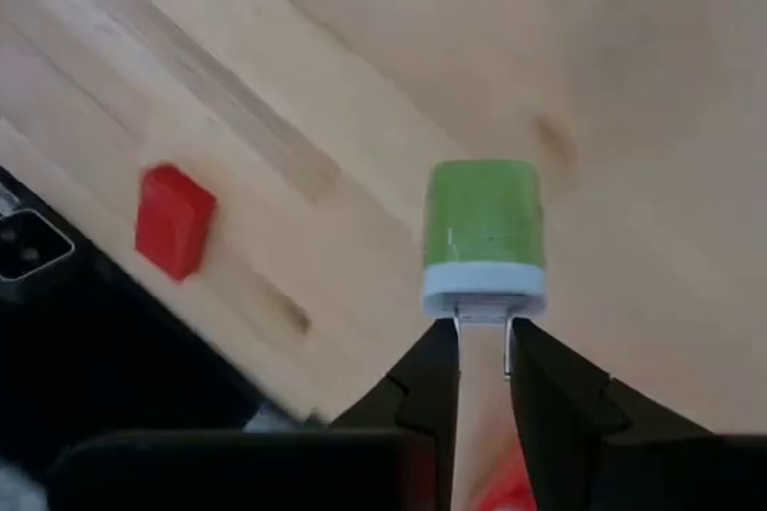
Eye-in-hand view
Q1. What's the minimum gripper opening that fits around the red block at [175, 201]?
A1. Approximately 3.9 cm

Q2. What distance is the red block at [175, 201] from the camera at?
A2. Approximately 23.5 cm

